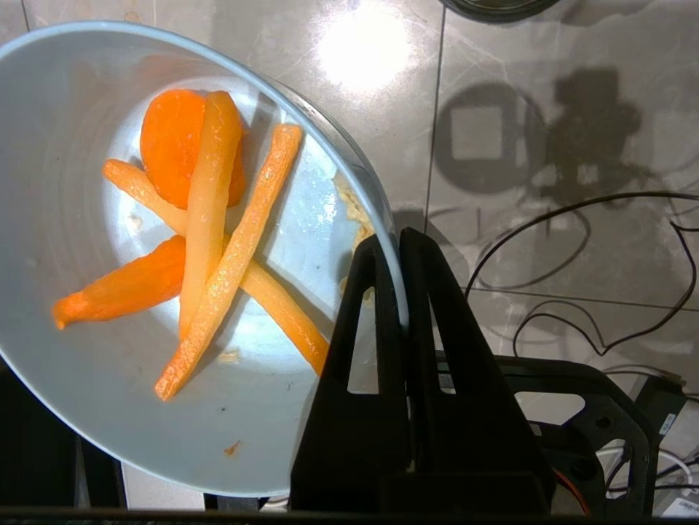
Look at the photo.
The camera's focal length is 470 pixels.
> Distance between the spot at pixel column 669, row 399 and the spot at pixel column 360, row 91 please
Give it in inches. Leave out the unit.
25.3
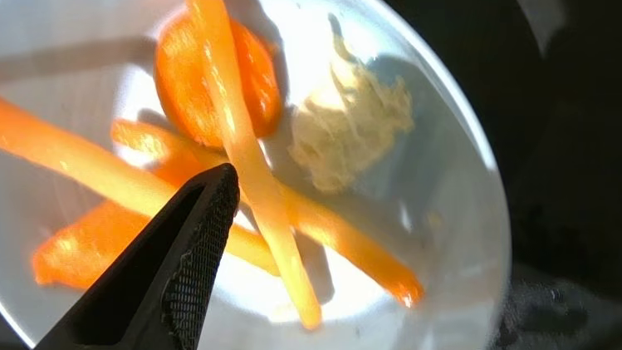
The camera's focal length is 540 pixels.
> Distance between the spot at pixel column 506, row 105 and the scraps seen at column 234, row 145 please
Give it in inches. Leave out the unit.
2.6
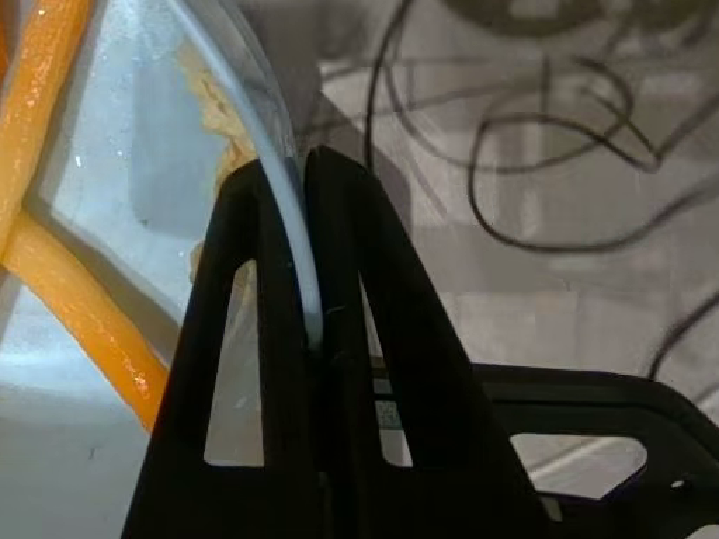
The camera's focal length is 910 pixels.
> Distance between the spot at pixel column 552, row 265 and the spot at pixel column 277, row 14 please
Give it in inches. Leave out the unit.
11.4
